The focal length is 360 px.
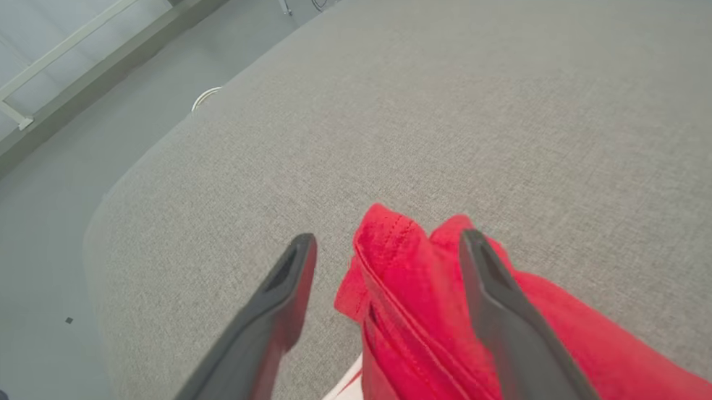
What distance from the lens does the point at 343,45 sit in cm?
38.3

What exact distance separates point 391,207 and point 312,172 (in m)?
0.08

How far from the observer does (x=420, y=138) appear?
237 millimetres

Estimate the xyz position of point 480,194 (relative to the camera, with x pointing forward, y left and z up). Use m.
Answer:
(0.189, -0.067, 0.003)

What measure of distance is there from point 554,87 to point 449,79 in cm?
7.6

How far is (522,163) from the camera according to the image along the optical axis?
0.620ft

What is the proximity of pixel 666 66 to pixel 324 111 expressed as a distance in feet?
0.78

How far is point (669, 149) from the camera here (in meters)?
0.16

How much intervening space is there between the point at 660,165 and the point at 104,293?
410 mm

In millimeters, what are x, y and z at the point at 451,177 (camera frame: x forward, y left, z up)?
(205, -56, 13)

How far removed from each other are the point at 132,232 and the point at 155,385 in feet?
0.55

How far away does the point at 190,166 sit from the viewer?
0.36 meters

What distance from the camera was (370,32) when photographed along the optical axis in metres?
0.38

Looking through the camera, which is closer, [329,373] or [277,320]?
[277,320]

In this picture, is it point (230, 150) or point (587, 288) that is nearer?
point (587, 288)

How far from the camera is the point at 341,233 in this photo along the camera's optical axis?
21.8 centimetres

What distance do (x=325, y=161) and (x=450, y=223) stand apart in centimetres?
11.9

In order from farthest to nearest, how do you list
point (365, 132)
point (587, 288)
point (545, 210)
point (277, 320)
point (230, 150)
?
point (230, 150) > point (365, 132) > point (545, 210) > point (587, 288) > point (277, 320)

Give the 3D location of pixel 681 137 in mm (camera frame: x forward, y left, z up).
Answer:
(159, -158, 31)

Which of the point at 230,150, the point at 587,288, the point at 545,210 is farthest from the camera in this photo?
the point at 230,150

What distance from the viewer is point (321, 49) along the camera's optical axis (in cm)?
39.9

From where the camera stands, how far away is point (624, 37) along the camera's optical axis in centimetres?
21.8

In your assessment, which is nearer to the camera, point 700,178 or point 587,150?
point 700,178
